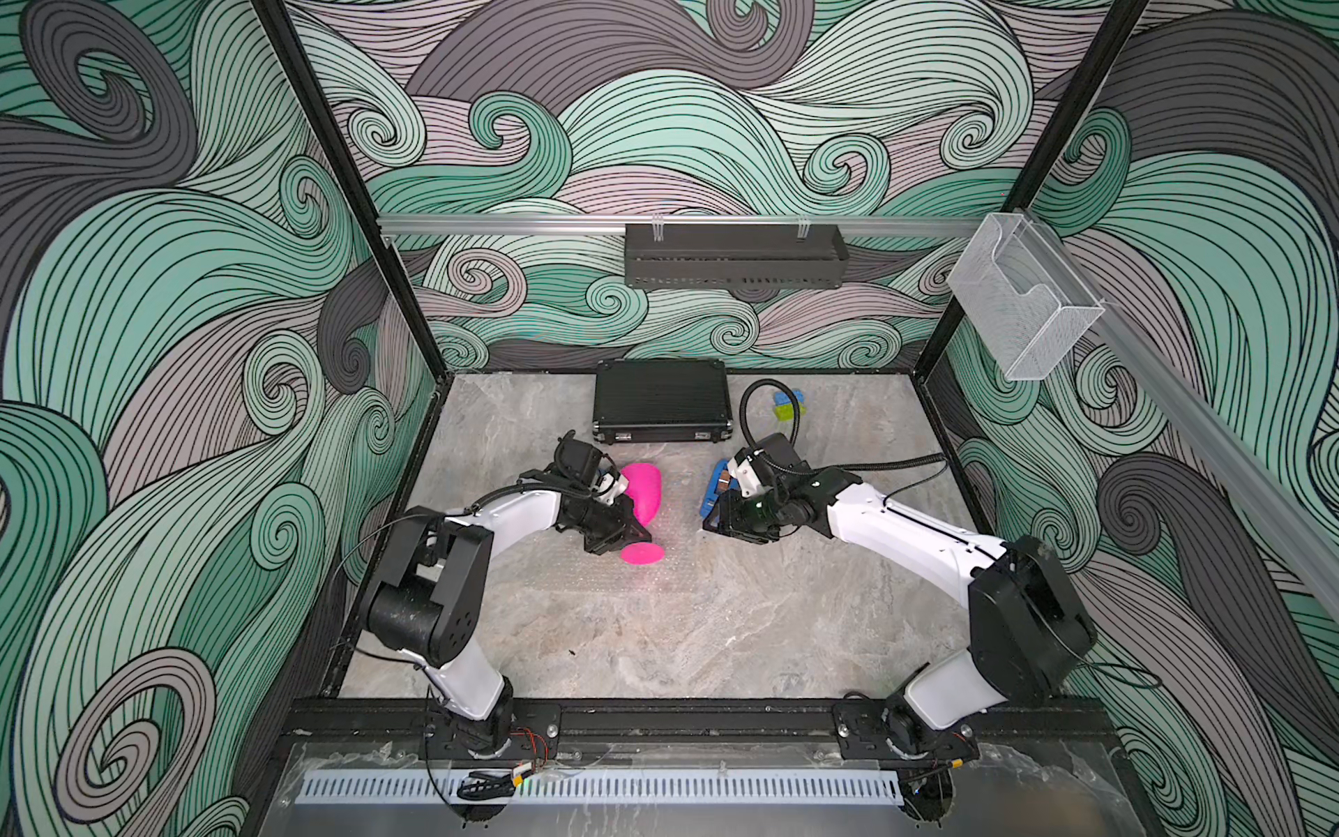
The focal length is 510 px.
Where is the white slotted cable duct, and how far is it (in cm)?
(540, 787), 71.1 cm
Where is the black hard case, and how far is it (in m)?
(626, 408), 1.107 m
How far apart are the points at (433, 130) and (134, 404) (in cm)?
59.2
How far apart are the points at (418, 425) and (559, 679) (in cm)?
68.6
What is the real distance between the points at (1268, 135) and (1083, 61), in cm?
31.3
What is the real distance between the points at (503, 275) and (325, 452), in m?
0.483
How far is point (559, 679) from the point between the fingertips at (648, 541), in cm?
25.4
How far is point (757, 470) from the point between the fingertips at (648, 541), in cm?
27.4
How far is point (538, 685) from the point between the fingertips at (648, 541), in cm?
28.0
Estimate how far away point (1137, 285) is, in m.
0.721
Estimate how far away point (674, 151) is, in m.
0.890
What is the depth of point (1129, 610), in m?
0.737
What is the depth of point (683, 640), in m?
0.838
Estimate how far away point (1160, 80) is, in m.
0.695
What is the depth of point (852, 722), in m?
0.749
